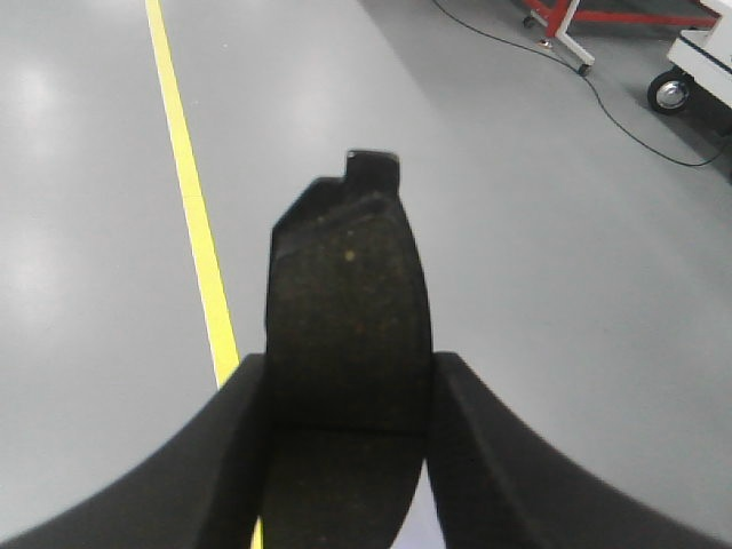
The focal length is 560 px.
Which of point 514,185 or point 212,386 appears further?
point 514,185

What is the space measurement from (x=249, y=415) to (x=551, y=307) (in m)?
1.615

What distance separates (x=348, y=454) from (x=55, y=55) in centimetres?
231.5

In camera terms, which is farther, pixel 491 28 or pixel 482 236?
pixel 491 28

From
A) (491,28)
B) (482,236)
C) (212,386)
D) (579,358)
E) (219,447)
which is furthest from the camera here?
(491,28)

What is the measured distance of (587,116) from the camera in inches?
98.08

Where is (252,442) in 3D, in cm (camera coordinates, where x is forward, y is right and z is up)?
(10.2, -1.8, -3.5)

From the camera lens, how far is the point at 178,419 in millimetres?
1152

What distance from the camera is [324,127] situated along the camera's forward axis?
2.030 meters

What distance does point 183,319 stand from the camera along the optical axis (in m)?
1.331

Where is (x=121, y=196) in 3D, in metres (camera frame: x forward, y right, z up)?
(1.590, -0.644, 0.152)

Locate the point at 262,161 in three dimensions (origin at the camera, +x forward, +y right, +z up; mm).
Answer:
(1821, -288, 286)

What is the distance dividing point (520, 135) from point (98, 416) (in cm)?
182.3

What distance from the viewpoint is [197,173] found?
1.722 meters

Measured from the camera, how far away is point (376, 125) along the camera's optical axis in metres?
2.114

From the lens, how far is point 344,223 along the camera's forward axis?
4.49 inches

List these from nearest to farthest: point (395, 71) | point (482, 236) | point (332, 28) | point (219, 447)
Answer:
point (219, 447)
point (482, 236)
point (395, 71)
point (332, 28)

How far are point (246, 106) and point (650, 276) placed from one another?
146.5 centimetres

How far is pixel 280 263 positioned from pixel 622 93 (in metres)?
3.003

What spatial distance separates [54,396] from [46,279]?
0.324 m

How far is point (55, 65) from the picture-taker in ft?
6.525

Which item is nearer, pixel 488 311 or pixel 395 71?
pixel 488 311

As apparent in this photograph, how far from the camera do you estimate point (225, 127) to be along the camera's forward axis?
1.916 m
